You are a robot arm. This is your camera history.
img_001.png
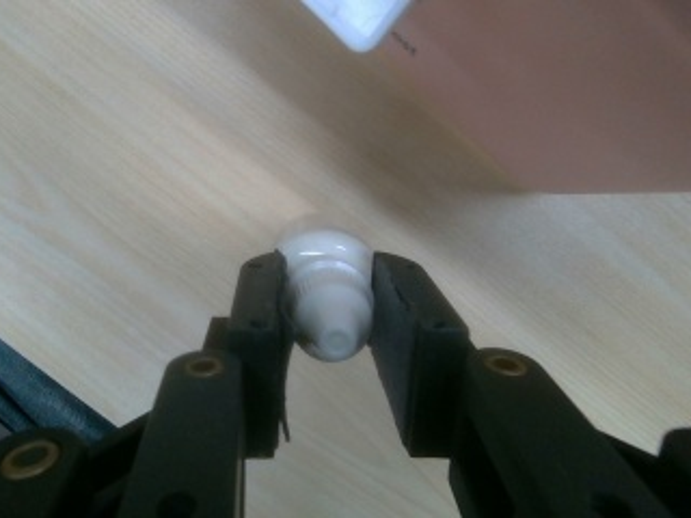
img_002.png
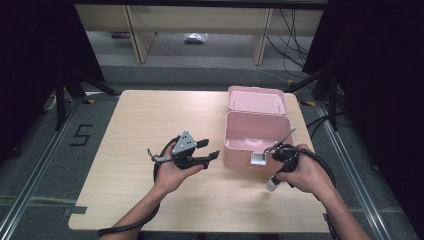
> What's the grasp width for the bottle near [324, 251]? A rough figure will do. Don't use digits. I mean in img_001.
Eighteen millimetres
